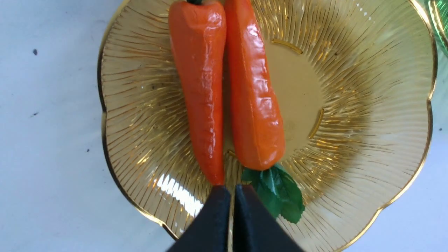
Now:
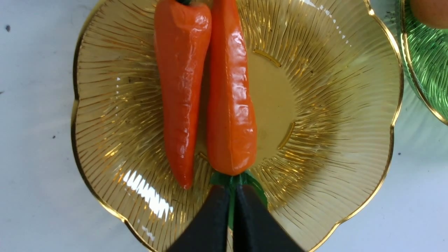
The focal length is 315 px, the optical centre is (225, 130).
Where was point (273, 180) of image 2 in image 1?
[306, 170]
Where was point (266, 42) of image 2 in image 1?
[284, 30]
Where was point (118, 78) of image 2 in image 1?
[142, 86]
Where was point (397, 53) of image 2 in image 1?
[427, 22]
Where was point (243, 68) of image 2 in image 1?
[262, 60]
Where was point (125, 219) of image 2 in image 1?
[163, 223]
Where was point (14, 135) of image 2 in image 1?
[52, 153]
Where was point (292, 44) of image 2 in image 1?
[312, 28]
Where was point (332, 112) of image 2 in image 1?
[362, 94]
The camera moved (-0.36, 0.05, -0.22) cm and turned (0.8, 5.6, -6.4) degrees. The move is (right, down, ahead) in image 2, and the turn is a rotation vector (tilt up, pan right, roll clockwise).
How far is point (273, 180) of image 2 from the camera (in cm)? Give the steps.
Same point in image 1: (306, 170)
Lens distortion: small
With the camera's turn undone = (306, 170) rotated by (-0.8, -5.6, 6.4) degrees = (269, 181)
Parallax in x = 269 − 273 = -4 px, too small to triangulate
Estimated depth ≈ 28.2 cm
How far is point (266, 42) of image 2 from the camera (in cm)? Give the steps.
Same point in image 1: (284, 30)
Lens distortion: small
With the camera's turn undone = (284, 30) rotated by (-0.8, -5.6, 6.4) degrees = (263, 42)
Parallax in x = 263 − 266 = -3 px, too small to triangulate
Estimated depth ≈ 25.7 cm
